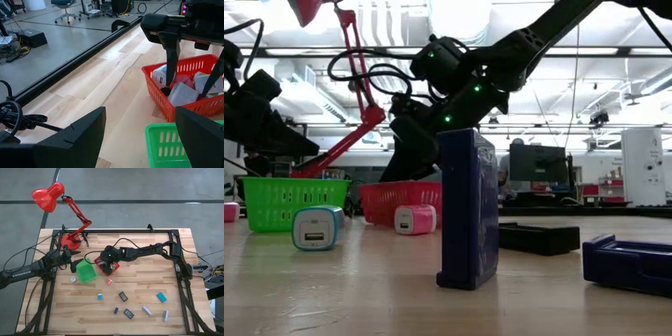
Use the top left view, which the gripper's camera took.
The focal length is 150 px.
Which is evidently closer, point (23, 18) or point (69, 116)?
point (69, 116)

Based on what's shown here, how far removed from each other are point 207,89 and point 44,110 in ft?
0.896

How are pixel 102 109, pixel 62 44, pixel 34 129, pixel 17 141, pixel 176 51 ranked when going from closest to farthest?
pixel 102 109 < pixel 17 141 < pixel 176 51 < pixel 34 129 < pixel 62 44

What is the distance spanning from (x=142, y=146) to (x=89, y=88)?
0.558ft

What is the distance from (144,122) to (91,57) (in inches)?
10.58

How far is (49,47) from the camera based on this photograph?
8.956 ft

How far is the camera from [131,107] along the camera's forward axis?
0.890 feet

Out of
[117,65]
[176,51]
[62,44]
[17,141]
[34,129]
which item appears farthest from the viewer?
[62,44]

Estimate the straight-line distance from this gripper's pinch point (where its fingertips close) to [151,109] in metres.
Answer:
0.164

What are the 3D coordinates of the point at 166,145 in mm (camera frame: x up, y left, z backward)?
(-74, -65, -174)

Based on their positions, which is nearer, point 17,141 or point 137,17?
point 17,141

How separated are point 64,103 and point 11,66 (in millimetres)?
2413

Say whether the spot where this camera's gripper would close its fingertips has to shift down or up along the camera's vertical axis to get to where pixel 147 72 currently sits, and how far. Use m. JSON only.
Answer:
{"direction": "up", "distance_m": 0.041}

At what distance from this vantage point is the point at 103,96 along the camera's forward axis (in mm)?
303

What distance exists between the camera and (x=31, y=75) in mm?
2014

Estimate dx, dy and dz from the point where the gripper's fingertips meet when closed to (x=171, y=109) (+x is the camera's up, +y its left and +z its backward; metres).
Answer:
(-0.015, -0.060, -0.091)

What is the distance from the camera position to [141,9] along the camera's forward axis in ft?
15.010

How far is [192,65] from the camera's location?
0.284 meters

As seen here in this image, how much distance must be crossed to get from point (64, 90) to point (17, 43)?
3.140m

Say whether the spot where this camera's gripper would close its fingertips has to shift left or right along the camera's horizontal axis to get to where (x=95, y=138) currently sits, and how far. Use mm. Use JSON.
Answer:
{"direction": "left", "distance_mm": 30}

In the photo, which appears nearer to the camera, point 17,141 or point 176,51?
point 17,141

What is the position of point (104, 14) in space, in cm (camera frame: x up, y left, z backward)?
(198.2, 20.8, -434.5)

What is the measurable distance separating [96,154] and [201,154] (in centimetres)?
5.5

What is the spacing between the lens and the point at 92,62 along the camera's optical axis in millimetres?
424

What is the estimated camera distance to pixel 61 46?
107.18 inches

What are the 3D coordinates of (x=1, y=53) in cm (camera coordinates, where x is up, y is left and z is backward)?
(49.9, 178.8, -265.8)

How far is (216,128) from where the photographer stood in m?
0.065
